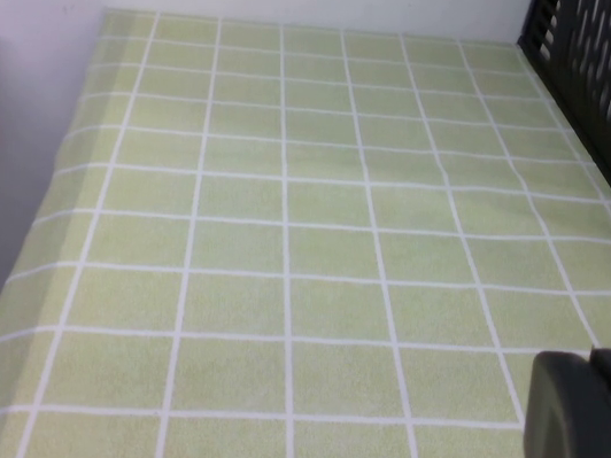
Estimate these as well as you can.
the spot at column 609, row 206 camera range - 42.9 centimeters.
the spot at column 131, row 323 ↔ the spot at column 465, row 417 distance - 15.1 centimeters.
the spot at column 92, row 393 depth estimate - 28.4 centimeters.
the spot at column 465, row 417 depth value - 29.4 centimeters.
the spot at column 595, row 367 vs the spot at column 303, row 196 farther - The spot at column 303, row 196.
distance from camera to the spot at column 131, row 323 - 31.4 centimeters.
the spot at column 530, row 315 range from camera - 34.6 centimeters.
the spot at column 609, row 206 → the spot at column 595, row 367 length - 35.7 centimeters.
